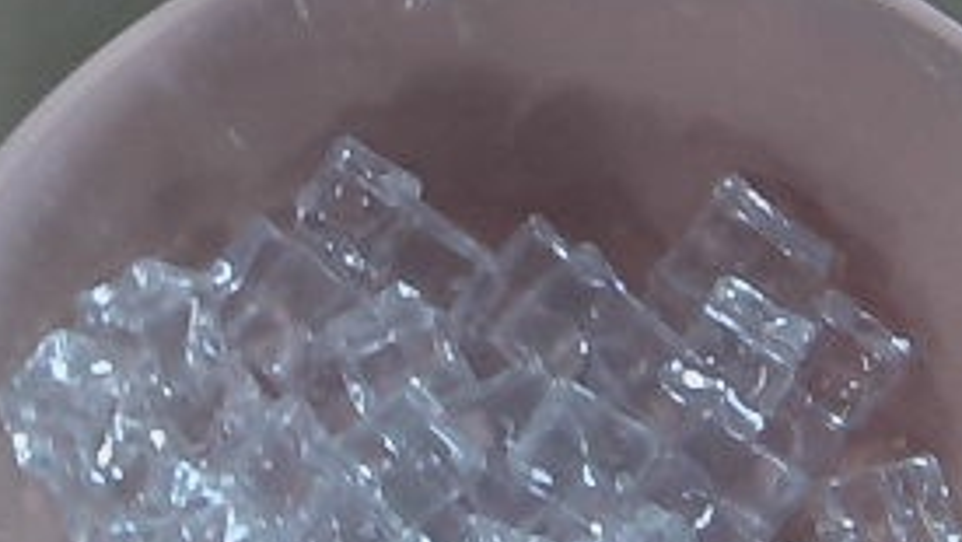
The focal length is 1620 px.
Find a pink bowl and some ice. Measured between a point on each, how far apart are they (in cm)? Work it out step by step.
Pink bowl: at (575, 57), depth ~ 28.0 cm
Ice: at (886, 519), depth ~ 28.5 cm
Gap in the image plane ~ 9.9 cm
Depth gap = 28.5 - 28.0 = 0.5 cm
Distance = sqrt(gap in the image plane**2 + depth gap**2) = sqrt(9.9**2 + 0.5**2) = 9.9 cm
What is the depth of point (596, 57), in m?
0.279
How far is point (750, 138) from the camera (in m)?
0.285
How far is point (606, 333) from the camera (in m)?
0.285
